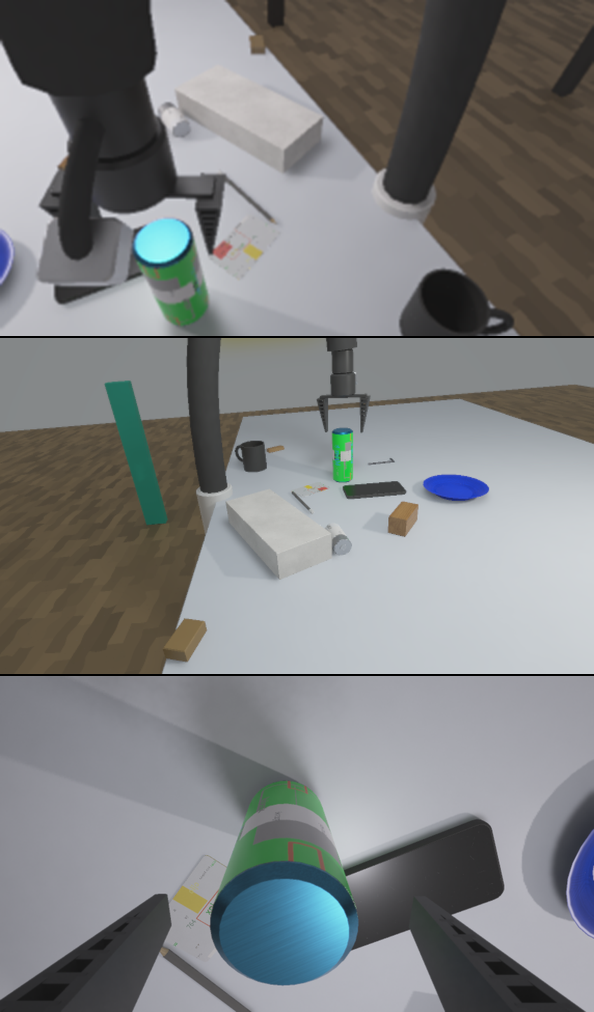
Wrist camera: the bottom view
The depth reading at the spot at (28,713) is 21.3 centimeters.
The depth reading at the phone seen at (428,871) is 25.3 centimeters.
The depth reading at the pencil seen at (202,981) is 29.0 centimeters.
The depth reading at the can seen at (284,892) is 11.2 centimeters.
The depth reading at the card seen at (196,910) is 27.0 centimeters.
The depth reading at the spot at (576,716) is 22.2 centimeters.
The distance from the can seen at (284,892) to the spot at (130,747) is 17.0 centimeters.
